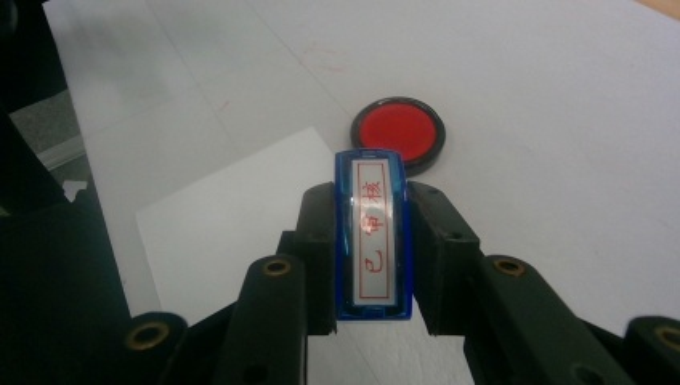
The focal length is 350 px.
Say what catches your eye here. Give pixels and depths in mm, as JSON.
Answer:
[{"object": "blue rectangular stamp", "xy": [371, 241], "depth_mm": 87}]

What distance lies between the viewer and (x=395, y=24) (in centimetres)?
34.3

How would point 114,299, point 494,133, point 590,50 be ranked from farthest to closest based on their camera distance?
point 590,50
point 494,133
point 114,299

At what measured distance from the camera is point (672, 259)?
205mm

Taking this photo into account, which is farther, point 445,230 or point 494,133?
point 494,133

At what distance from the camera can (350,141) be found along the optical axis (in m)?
0.271

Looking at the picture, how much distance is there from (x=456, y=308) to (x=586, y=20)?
14.69 inches

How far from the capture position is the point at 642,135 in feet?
0.826

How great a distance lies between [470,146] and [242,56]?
22.7 cm

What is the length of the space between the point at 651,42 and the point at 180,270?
0.424 meters

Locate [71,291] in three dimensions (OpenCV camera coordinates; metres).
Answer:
(-0.179, 0.066, 0.230)

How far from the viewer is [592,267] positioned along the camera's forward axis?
0.676 feet

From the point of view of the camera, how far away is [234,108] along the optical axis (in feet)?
0.987

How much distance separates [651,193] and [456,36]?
0.663 ft

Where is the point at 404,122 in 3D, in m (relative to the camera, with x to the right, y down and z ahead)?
(0.049, -0.052, 0.260)

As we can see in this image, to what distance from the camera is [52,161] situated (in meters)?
1.147

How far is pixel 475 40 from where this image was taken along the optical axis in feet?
1.054
